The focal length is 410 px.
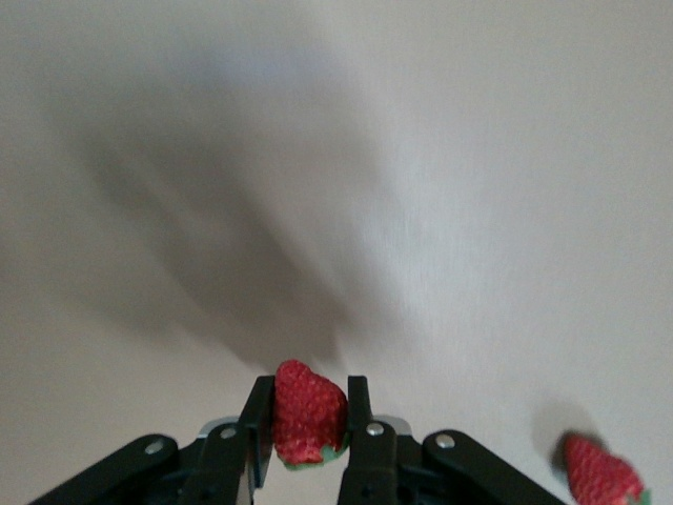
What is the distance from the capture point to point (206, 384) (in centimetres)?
18.5

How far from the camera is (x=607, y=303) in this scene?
0.186m

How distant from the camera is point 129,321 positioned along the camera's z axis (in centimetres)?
17.7

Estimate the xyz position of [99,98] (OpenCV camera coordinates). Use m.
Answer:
(-0.094, -0.061, 0.158)

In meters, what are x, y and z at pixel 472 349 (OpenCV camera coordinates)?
(0.062, 0.044, 0.187)

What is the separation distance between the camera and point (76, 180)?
16.4cm

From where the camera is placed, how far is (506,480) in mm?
95

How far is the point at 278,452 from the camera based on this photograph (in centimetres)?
13.3

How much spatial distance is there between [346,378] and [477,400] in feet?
0.211

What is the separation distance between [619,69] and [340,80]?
115 millimetres

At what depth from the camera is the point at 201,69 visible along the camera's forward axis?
158 millimetres

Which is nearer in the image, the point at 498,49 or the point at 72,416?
the point at 498,49

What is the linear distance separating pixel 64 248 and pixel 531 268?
0.202 metres

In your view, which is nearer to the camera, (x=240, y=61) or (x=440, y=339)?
(x=240, y=61)

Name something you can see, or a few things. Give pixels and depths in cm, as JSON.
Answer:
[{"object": "strawberry", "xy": [307, 413], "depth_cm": 13.2}]

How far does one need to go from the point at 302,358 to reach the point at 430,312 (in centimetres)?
6.1

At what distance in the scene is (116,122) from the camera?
16.0cm

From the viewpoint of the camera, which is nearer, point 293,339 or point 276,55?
point 276,55
